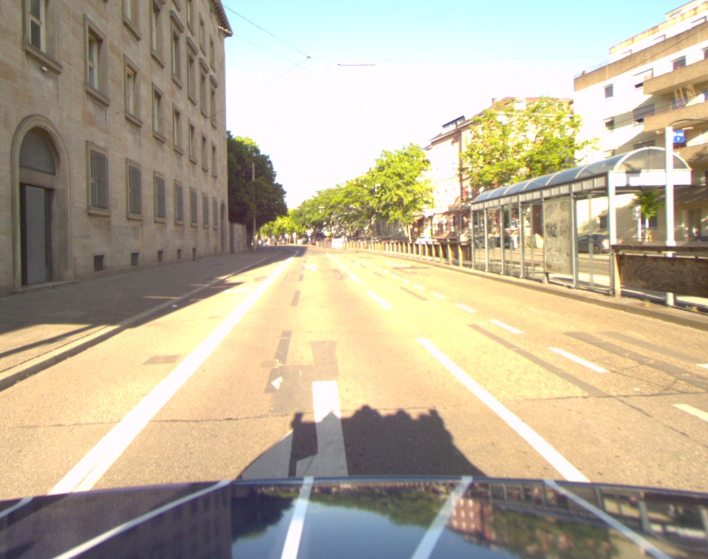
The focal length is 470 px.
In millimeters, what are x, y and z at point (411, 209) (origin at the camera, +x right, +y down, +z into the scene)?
(7760, -10060, 67310)

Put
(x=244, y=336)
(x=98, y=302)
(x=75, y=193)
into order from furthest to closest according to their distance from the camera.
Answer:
1. (x=75, y=193)
2. (x=98, y=302)
3. (x=244, y=336)

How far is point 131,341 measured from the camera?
7.82 m

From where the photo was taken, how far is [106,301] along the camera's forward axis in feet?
37.8

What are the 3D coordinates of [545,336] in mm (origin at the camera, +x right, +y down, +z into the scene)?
(2848, 839, 7516)

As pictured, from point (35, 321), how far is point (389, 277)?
11944 mm

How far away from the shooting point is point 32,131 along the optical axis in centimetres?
1158

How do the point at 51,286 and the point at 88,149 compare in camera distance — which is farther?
the point at 88,149

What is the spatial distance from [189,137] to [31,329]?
22.0 meters

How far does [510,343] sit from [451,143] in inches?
2454

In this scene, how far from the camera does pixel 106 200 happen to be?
15760mm

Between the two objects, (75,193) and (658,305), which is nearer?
(658,305)

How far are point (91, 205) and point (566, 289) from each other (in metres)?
14.4

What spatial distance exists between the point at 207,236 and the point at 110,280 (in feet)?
53.2

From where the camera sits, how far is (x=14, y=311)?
946 centimetres

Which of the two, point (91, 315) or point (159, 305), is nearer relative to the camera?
point (91, 315)

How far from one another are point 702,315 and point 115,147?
17830 mm

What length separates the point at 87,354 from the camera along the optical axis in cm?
685

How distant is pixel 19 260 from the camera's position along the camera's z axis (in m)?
11.2

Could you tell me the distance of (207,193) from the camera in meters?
31.8

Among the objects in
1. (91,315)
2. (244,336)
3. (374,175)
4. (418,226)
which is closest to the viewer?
(244,336)

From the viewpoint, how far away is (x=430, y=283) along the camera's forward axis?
15527mm

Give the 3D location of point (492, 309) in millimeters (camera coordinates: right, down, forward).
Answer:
(2792, 594, 10101)
